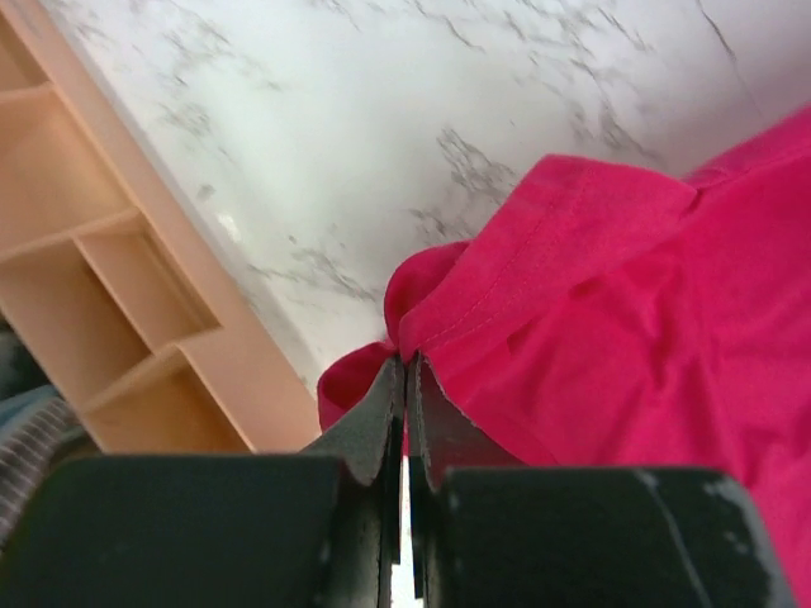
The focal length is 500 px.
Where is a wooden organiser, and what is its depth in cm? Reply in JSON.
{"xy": [117, 297], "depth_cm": 24.9}
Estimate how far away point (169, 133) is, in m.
0.302
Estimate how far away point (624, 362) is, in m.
0.275
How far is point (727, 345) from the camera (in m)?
0.274
